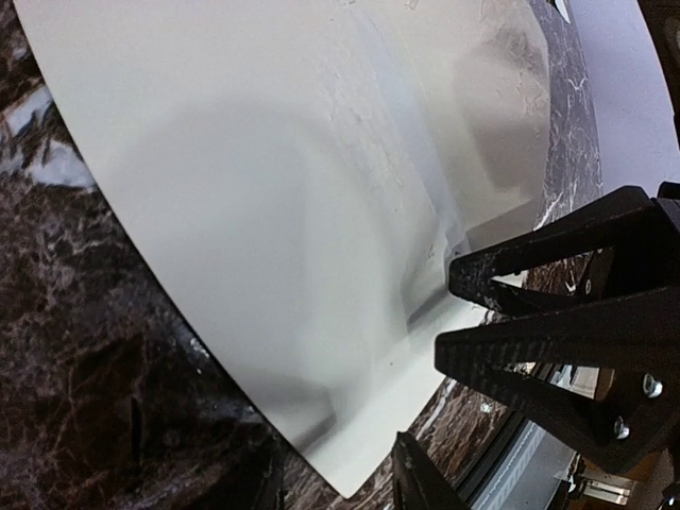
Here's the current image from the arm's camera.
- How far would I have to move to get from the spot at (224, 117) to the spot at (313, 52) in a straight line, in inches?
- The direct distance between the spot at (224, 117) and the spot at (313, 52) works out to 1.4 inches.
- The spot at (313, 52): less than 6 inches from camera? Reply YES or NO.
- YES
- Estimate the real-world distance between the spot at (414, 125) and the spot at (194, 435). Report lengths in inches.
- distance from the spot at (414, 125) to the spot at (194, 435) is roughly 4.6 inches
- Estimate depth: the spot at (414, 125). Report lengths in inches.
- The range from the camera to the spot at (414, 125) is 4.7 inches.
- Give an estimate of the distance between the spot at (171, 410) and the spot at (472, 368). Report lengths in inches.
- The spot at (171, 410) and the spot at (472, 368) sit about 3.2 inches from each other.
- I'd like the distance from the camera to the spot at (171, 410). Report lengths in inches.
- The spot at (171, 410) sits 2.9 inches from the camera.
